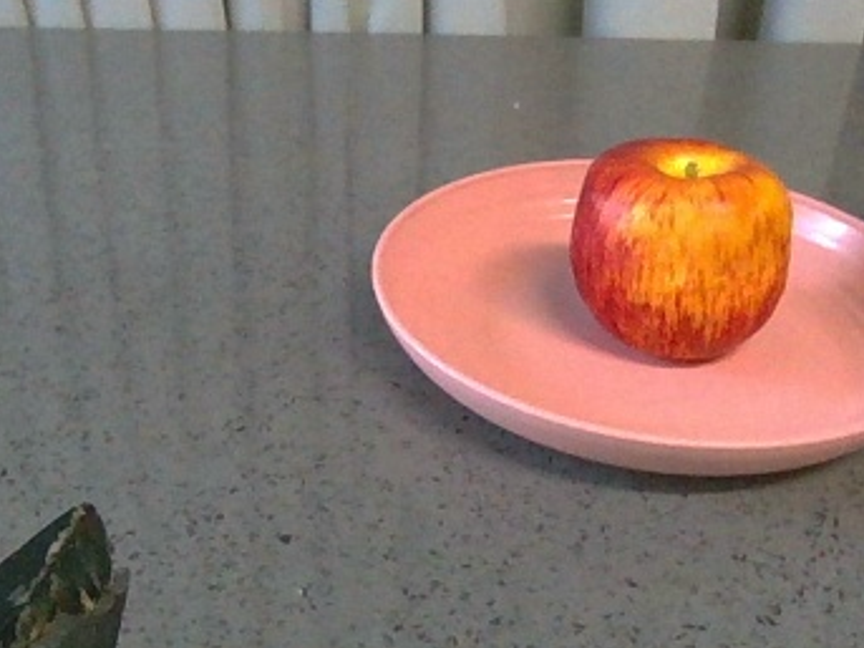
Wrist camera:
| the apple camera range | 30.2 cm |
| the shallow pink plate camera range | 33.8 cm |
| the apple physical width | 6.8 cm |
